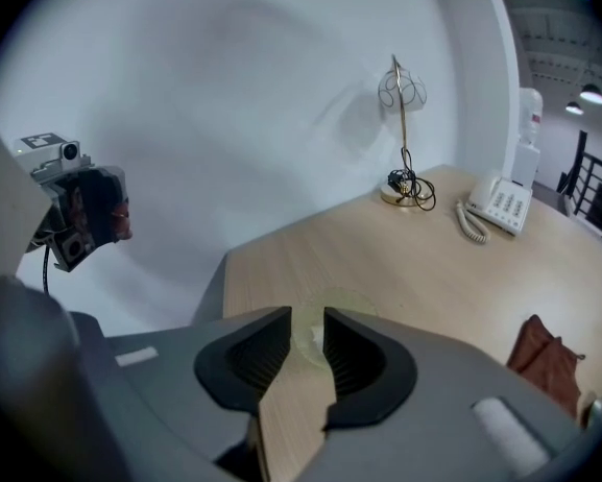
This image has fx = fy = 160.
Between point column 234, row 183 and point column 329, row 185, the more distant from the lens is point column 329, row 185.
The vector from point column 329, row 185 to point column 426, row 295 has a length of 381 mm.
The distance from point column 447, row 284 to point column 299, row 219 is 405 mm.
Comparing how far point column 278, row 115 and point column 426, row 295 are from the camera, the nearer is point column 426, row 295.
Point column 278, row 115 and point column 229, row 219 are 301 mm apart.
